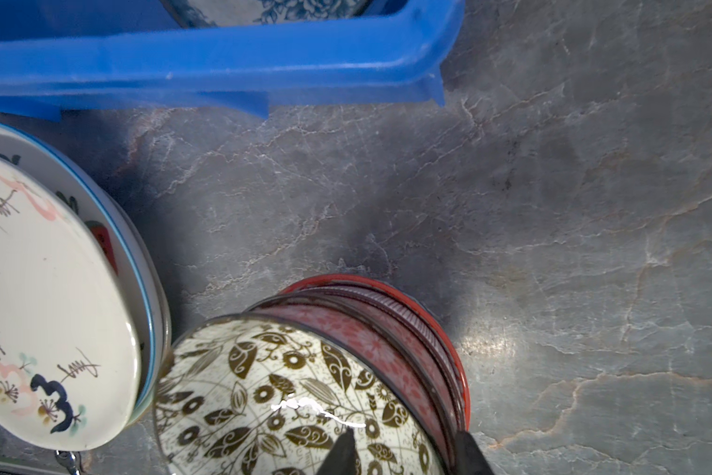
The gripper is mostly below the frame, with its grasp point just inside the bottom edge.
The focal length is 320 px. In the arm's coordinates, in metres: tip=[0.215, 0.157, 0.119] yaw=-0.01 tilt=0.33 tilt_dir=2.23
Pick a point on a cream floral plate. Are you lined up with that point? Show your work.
Cream floral plate: pixel (34, 291)
Going straight down, the gripper lands at: (435, 317)
Error right in the image ~ -0.277 m
Error up in the image ~ 0.009 m
Image right, in the arm's axes = (cos(yaw), sin(yaw)) = (cos(-0.01), sin(-0.01)) = (1.000, -0.010)
Image up, in the arm's axes = (-sin(yaw), cos(yaw)) = (0.010, 1.000)
Move = error right * image right + error up * image up = -0.277 * (1.000, -0.010) + 0.009 * (0.010, 1.000) = (-0.277, 0.012) m
New position = tip + move = (0.215, 0.157) + (-0.277, 0.012) = (-0.062, 0.169) m
Distance to move = sqrt((-0.277)**2 + 0.012**2) = 0.277 m
Lined up (within 0.02 m)? 0.277 >= 0.02, so no
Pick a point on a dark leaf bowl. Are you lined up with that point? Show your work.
Dark leaf bowl: pixel (264, 414)
Going straight down, the gripper lands at: (435, 317)
Error right in the image ~ -0.075 m
Error up in the image ~ -0.026 m
Image right, in the arm's axes = (cos(yaw), sin(yaw)) = (cos(-0.01), sin(-0.01)) = (1.000, -0.010)
Image up, in the arm's axes = (-sin(yaw), cos(yaw)) = (0.010, 1.000)
Move = error right * image right + error up * image up = -0.075 * (1.000, -0.010) + (-0.026) * (0.010, 1.000) = (-0.075, -0.025) m
New position = tip + move = (0.215, 0.157) + (-0.075, -0.025) = (0.140, 0.132) m
Distance to move = sqrt((-0.075)**2 + (-0.025)**2) = 0.079 m
Lined up (within 0.02 m)? 0.079 >= 0.02, so no
